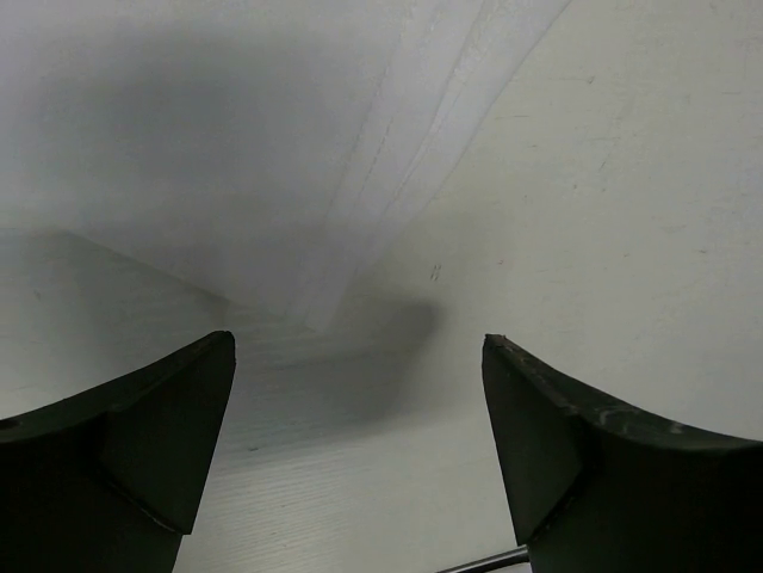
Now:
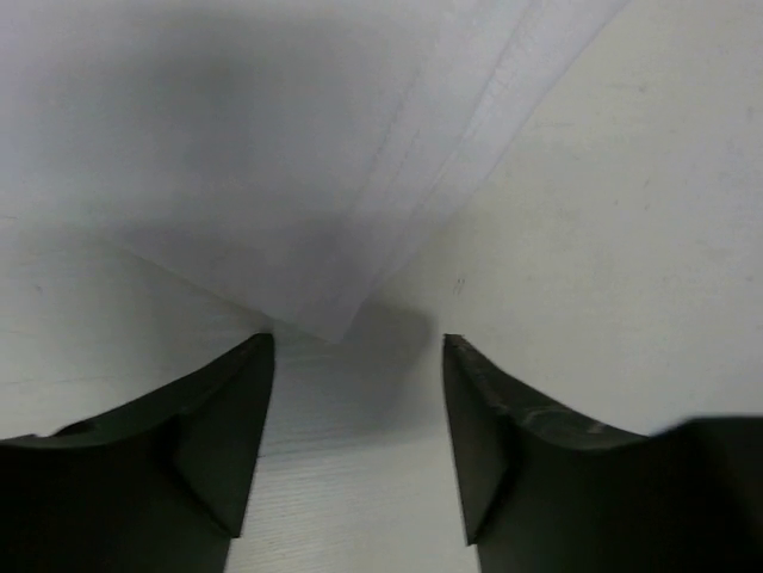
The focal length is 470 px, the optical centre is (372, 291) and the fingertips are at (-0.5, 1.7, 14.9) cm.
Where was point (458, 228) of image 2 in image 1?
[429, 217]
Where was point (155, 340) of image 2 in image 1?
[148, 339]
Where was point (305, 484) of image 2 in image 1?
[303, 473]
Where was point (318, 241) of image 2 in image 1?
[299, 237]
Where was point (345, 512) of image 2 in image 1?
[344, 499]
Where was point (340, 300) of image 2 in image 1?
[324, 292]
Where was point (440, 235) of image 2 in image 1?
[413, 225]
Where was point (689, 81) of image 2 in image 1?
[632, 72]
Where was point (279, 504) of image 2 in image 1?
[279, 494]
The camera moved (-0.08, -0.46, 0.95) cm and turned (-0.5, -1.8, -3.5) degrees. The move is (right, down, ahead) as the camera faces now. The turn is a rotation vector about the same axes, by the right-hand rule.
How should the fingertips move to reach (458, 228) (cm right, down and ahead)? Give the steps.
Same point in image 1: (429, 217)
Lens distortion: small
Without the rotation = (429, 217) rotated by (0.5, 1.8, 3.5) degrees = (449, 217)
Shift in y = 217 - 228 = -11 px
Pixels from centre = 217 - 291 = -74 px
Depth = (focal length * move down - pixels from centre * move ahead) / shift = (470 * (-0.46) - (-74) * 0.95) / (-11) = (-216.2 - (-70.3)) / (-11) = -145.9 / (-11) = 13.3 cm
Right of the camera = (x - centre x) * depth / focal length = (458 - 372) * 13.3 / 470 = 2.4 cm
Down from the camera = (y - centre y) * depth / focal length = (228 - 291) * 13.3 / 470 = -1.8 cm
From the fingertips = (right, down, depth) - fingertips = (2.4, -1.8, 13.3) - (-0.5, 1.7, 14.9) = (2.9, -3.5, -1.6) cm
Between the fingers? no
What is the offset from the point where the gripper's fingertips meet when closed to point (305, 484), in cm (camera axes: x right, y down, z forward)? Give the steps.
Same point in image 1: (303, 473)
Lens distortion: small
Without the rotation = (303, 473) rotated by (0.5, 1.8, 3.5) degrees = (307, 463)
Shift in y = 463 - 484 = -21 px
Pixels from centre = 463 - 291 = 172 px
Depth = (focal length * move down - pixels from centre * move ahead) / shift = (470 * (-0.46) - 172 * 0.95) / (-21) = (-216.2 - 163.4) / (-21) = -379.6 / (-21) = 18.1 cm
Right of the camera = (x - centre x) * depth / focal length = (305 - 372) * 18.1 / 470 = -2.6 cm
Down from the camera = (y - centre y) * depth / focal length = (484 - 291) * 18.1 / 470 = 7.4 cm
From the fingertips = (right, down, depth) - fingertips = (-2.6, 7.4, 18.1) - (-0.5, 1.7, 14.9) = (-2.1, 5.7, 3.2) cm
Between the fingers? no
